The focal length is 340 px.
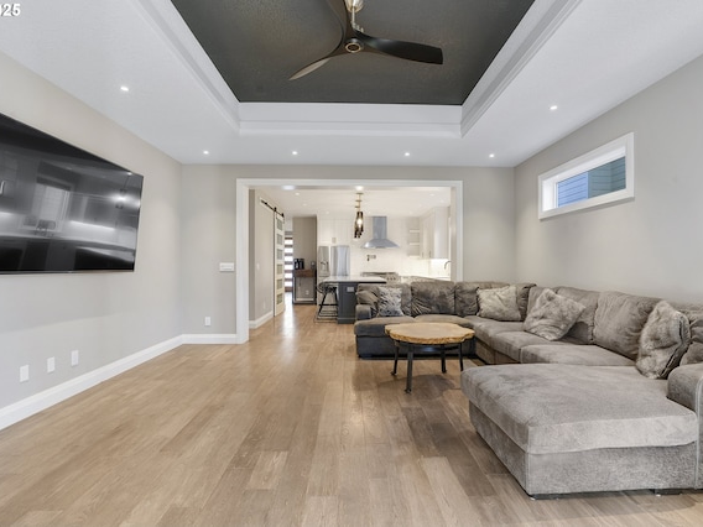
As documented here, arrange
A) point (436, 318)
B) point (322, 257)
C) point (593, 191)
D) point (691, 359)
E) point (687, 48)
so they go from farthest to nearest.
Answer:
point (322, 257), point (436, 318), point (593, 191), point (687, 48), point (691, 359)

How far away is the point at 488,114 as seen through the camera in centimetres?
353

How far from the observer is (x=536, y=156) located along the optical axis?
4.81 meters

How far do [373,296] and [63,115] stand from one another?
3.94 m

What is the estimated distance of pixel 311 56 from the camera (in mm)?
3263

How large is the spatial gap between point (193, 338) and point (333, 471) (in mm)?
4033

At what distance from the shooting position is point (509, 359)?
3408 mm

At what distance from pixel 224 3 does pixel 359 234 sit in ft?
22.0

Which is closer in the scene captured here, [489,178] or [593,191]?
[593,191]

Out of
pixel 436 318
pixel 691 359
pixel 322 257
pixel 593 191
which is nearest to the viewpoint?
pixel 691 359

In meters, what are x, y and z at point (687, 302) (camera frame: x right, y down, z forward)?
(2.57, 0.30, 2.55)

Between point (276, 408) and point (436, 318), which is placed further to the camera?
point (436, 318)

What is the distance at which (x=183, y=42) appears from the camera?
2755 millimetres

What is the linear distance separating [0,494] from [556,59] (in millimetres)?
4441

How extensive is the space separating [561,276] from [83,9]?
16.6ft

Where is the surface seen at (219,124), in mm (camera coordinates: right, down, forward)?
(-1457, -1546, 3851)

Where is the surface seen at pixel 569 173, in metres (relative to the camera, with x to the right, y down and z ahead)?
(2.70, -1.11, 4.16)

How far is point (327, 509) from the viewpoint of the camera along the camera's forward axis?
1.71 meters

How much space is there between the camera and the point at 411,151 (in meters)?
4.66

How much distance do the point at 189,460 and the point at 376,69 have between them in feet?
11.9

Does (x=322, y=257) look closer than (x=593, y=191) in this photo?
No

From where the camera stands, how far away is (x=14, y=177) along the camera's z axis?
251cm

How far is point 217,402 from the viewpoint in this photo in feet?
10.1
